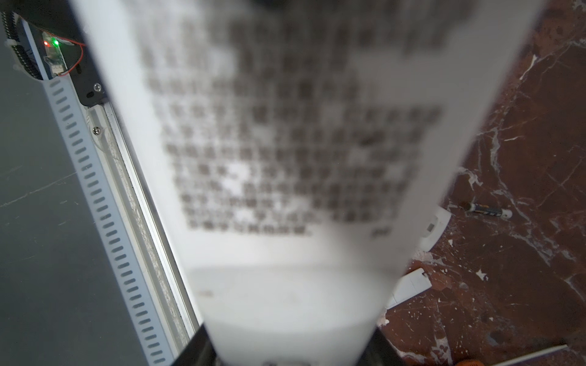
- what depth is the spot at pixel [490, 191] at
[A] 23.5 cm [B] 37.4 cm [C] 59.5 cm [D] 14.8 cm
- [A] 23.5 cm
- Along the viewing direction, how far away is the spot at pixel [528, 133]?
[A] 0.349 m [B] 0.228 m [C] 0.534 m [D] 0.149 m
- [B] 0.228 m
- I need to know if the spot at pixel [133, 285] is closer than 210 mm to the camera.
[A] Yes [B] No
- [B] No
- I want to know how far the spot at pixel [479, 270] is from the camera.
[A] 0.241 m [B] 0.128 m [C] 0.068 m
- [A] 0.241 m
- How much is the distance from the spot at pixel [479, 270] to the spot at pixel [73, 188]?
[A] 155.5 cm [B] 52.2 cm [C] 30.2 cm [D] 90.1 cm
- [B] 52.2 cm
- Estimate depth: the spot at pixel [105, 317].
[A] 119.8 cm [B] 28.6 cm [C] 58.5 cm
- [B] 28.6 cm
